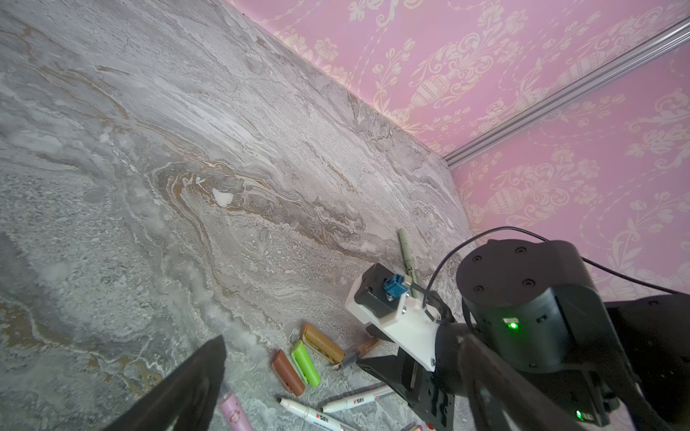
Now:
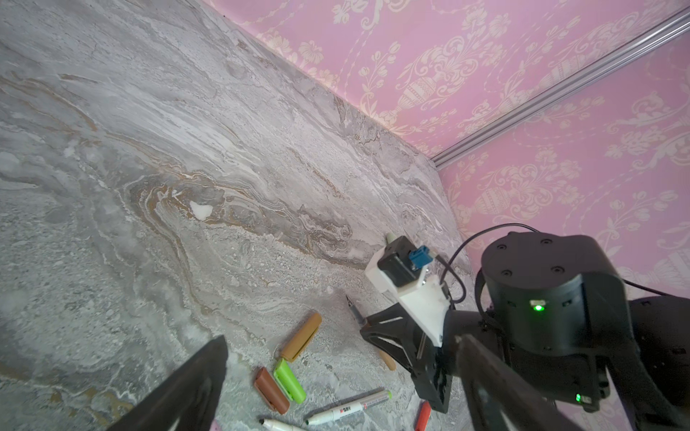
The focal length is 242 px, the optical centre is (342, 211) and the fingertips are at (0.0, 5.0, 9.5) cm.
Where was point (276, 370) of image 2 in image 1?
[292, 352]
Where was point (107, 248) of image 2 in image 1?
[138, 228]
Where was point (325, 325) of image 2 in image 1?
[338, 314]
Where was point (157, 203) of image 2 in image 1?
[182, 189]
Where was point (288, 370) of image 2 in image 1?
[305, 352]
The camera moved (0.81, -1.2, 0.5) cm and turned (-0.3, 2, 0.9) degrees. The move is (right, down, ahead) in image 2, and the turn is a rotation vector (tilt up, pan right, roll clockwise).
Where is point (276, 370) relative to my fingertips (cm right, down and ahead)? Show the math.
Same point in image 1: (292, 352)
Lens distortion: small, but non-square pixels can throw off triangulation
Depth by eye ≈ 23.2 cm
Right of the camera ≈ -6.3 cm
Down from the camera ≈ 14.2 cm
From the fingertips = (right, down, depth) - fingertips = (-6.3, 14.2, 23.2) - (0.0, 5.0, 9.5) = (-6.3, 9.2, 13.7) cm
Between the fingers? no
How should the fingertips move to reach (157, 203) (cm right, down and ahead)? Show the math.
Same point in image 1: (182, 189)
Lens distortion: small
Corrected for the turn = (182, 189) rotated by (0.3, -2, -0.9) degrees = (169, 190)
Disparity in y = 190 - 203 = -13 px
Pixels from centre = 190 - 211 = -21 px
Depth = (focal length · move down - pixels from centre · move ahead) / disparity = (242 · (-1.2) - (-21) · 0.5) / (-13) = (-290.4 - (-10.5)) / (-13) = -279.9 / (-13) = 21.5 cm
Right of the camera = (x - centre x) · depth / focal length = (157 - 342) · 21.5 / 242 = -16.4 cm
Down from the camera = (y - centre y) · depth / focal length = (203 - 211) · 21.5 / 242 = -0.7 cm
From the fingertips = (right, down, depth) - fingertips = (-16.4, -0.7, 21.5) - (0.0, 5.0, 9.5) = (-16.4, -5.7, 12.0) cm
Between the fingers? no
